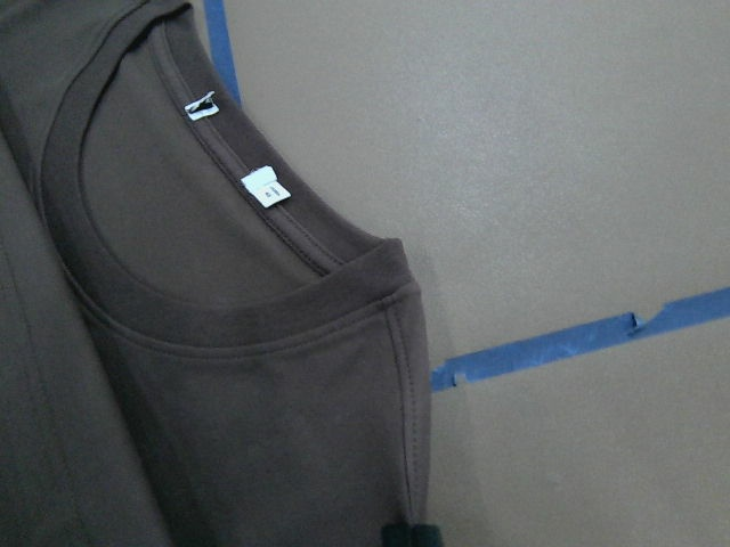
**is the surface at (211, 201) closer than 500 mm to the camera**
yep

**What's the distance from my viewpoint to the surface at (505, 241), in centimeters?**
Looks like 20 cm.

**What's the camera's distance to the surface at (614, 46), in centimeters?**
About 24 cm.

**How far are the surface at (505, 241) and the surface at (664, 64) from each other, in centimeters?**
Roughly 11 cm.

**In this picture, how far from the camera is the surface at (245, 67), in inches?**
I'd estimate 10 in.

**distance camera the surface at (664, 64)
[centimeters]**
23 cm.

